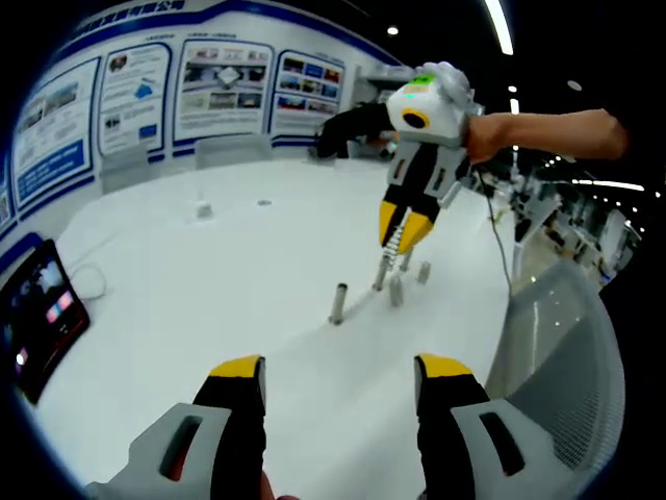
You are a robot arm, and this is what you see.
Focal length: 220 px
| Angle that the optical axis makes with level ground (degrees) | 31 |
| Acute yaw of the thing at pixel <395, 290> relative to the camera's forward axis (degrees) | 5 |
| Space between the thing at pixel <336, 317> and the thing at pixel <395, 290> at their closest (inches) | 3.4 |
